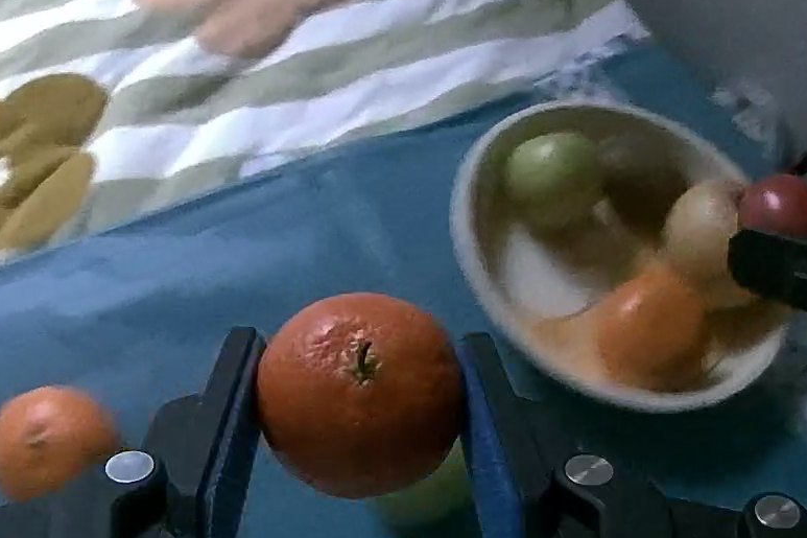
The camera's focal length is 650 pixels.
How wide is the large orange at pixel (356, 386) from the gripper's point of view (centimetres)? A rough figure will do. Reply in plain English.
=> The large orange at pixel (356, 386) is roughly 3 cm across.
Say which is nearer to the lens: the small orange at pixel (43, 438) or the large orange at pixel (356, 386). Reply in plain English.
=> Out of the small orange at pixel (43, 438) and the large orange at pixel (356, 386), closest to the camera is the large orange.
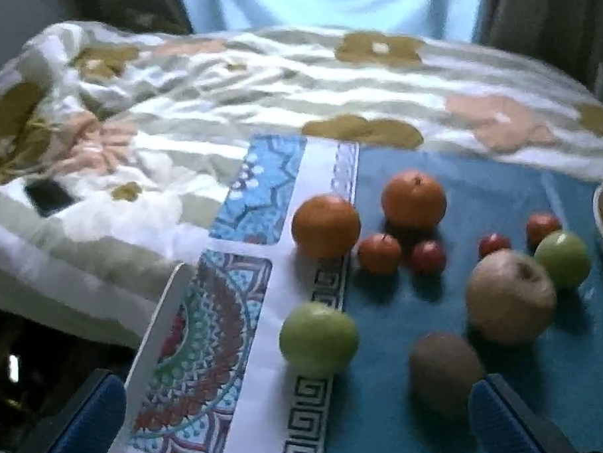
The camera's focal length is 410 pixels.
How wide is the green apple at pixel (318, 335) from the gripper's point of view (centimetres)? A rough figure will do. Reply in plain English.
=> The green apple at pixel (318, 335) is roughly 5 cm across.
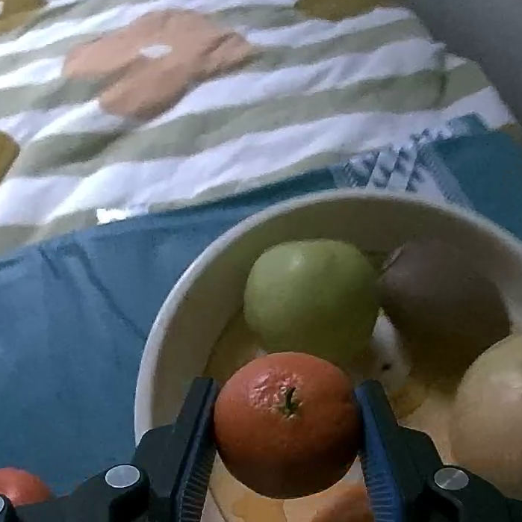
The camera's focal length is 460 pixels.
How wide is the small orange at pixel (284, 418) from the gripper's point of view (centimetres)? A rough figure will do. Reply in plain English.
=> The small orange at pixel (284, 418) is roughly 3 cm across.
